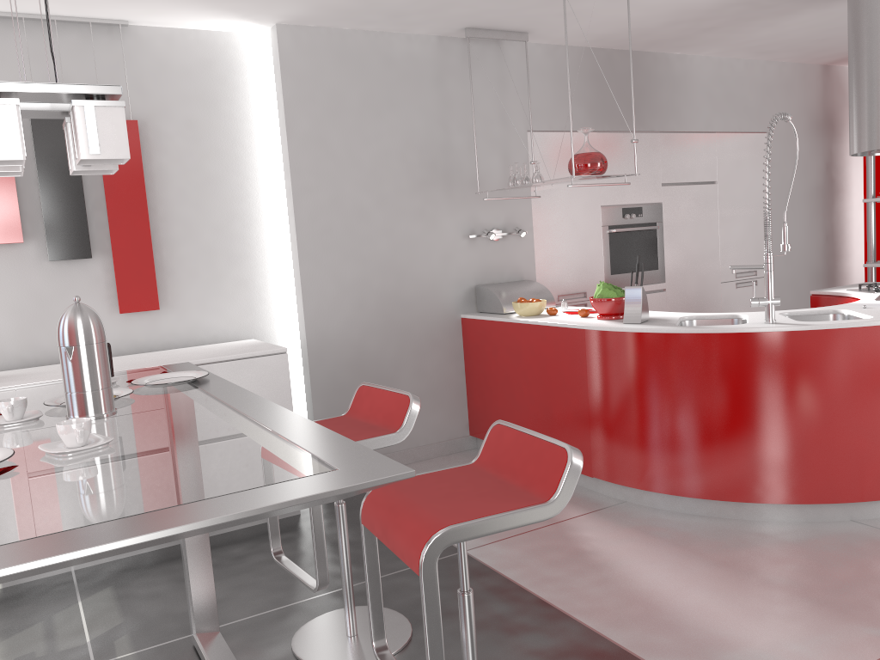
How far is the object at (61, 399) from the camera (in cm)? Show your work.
Endpoints: (44, 403), (133, 390)
Actual size ≈ 23.6 cm
Apparent size = √((133 - 44)² + (403 - 390)²) = 90 px
Focal length ≈ 760 px
Distance from the camera = focal length · actual size / apparent size = 760 · 23.6 / 90 = 199.3 cm
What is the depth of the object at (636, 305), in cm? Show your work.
Endpoints: (636, 286), (636, 323)
Actual size ≈ 18.4 cm
Apparent size = 323 - 286 = 37 px
Distance from the camera = focal length · actual size / apparent size = 760 · 18.4 / 37 = 377.9 cm
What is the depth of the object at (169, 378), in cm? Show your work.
Endpoints: (131, 382), (208, 373)
Actual size ≈ 22.5 cm
Apparent size = √((208 - 131)² + (382 - 373)²) = 78 px
Distance from the camera = focal length · actual size / apparent size = 760 · 22.5 / 78 = 219.2 cm
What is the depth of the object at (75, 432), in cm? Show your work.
Endpoints: (55, 426), (91, 426)
Actual size ≈ 6.9 cm
Apparent size = 91 - 55 = 36 px
Distance from the camera = focal length · actual size / apparent size = 760 · 6.9 / 36 = 145.7 cm
